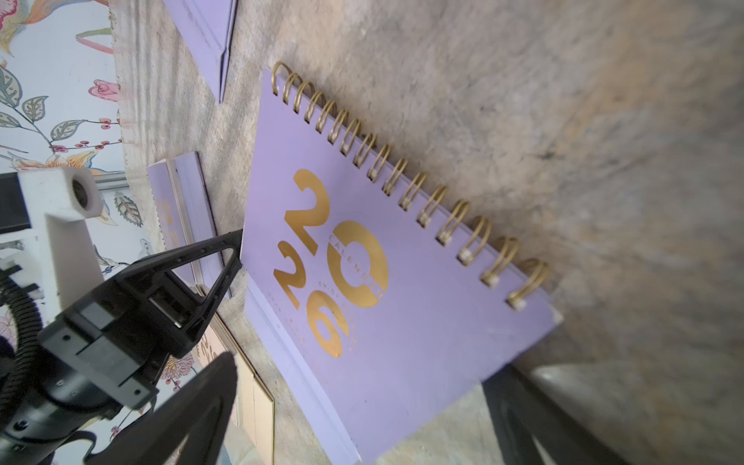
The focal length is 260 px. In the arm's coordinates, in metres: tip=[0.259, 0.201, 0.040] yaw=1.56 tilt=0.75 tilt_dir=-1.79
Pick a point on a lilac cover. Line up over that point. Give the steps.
Lilac cover: pixel (440, 333)
Where the gripper would land: (392, 345)
Gap right in the picture ≈ 0.019 m
Gap up in the picture ≈ 0.016 m
Picture right, in the arm's axes = (cos(yaw), sin(yaw)) = (cos(1.56), sin(1.56)) = (0.011, 1.000)
Picture up, in the arm's axes = (-sin(yaw), cos(yaw)) = (-1.000, 0.011)
Move = gap right * picture right + gap up * picture up = 0.019 * (0.011, 1.000) + 0.016 * (-1.000, 0.011) = (-0.016, 0.019) m
Goal = tip + move = (0.259, 0.201) + (-0.016, 0.019) = (0.243, 0.220) m
Length of the move = sqrt((-0.016)^2 + 0.019^2) = 0.025 m
Lined up before the move (within 0.02 m)? 0.025 >= 0.02, so no
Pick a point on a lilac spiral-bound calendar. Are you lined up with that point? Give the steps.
Lilac spiral-bound calendar: pixel (391, 310)
Where the gripper would land: (392, 345)
Gap right in the picture ≈ -0.002 m
Gap up in the picture ≈ 0.015 m
Picture right, in the arm's axes = (cos(yaw), sin(yaw)) = (cos(1.56), sin(1.56)) = (0.011, 1.000)
Picture up, in the arm's axes = (-sin(yaw), cos(yaw)) = (-1.000, 0.011)
Move = gap right * picture right + gap up * picture up = -0.002 * (0.011, 1.000) + 0.015 * (-1.000, 0.011) = (-0.015, -0.002) m
Goal = tip + move = (0.259, 0.201) + (-0.015, -0.002) = (0.244, 0.199) m
Length of the move = sqrt((-0.015)^2 + (-0.002)^2) = 0.015 m
Lined up (within 0.02 m)? 0.015 < 0.02, so yes
